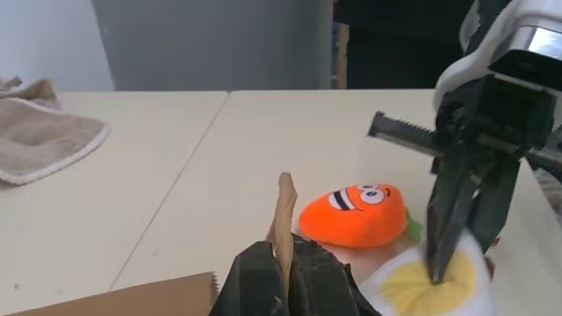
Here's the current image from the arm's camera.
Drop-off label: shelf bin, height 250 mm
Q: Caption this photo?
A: Black robot grippers work over a pale table with soft toys on it.
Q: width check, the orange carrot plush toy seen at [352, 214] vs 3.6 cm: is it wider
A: yes
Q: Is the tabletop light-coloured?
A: Yes, it's pale cream.
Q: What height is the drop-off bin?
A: The drop-off bin's height is 250 mm.
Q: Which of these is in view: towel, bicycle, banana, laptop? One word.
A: Towel
